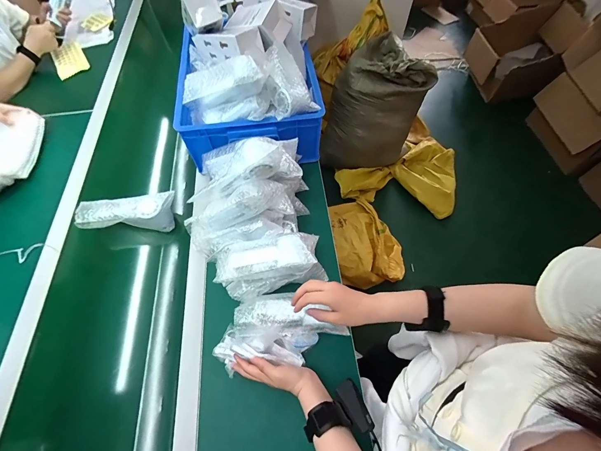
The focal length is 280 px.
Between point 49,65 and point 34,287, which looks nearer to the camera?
point 34,287

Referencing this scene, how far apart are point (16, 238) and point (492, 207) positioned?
207.5 centimetres

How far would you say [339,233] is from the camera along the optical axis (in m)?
1.27

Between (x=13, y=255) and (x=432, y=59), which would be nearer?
(x=13, y=255)

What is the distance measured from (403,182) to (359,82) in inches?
23.38

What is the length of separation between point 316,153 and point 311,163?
31 millimetres

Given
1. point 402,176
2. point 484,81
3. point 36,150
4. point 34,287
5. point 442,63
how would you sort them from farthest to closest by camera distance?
point 442,63 → point 484,81 → point 402,176 → point 36,150 → point 34,287

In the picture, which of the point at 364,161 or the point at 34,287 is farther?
the point at 364,161

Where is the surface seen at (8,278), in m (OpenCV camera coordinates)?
(-0.657, 0.118, 0.639)

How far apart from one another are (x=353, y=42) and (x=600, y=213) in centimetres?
156.1

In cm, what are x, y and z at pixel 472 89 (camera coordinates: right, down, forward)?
(128.7, -101.8, 213.4)

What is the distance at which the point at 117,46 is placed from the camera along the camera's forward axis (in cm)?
108.2

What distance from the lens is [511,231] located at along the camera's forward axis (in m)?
1.57

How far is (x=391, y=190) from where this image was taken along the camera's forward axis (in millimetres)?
1593

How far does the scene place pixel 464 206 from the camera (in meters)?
1.72

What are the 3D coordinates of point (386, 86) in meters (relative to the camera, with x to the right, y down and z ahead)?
(0.391, -0.636, 1.303)

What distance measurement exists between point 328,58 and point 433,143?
0.78 metres

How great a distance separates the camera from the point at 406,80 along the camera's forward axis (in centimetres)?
131.1

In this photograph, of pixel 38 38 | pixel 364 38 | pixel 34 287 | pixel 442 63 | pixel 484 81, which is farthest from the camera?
pixel 442 63

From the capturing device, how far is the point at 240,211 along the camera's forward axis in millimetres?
550

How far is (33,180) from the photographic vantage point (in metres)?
0.77

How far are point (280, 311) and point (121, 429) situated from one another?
26.56 inches

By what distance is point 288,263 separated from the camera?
52.0 cm
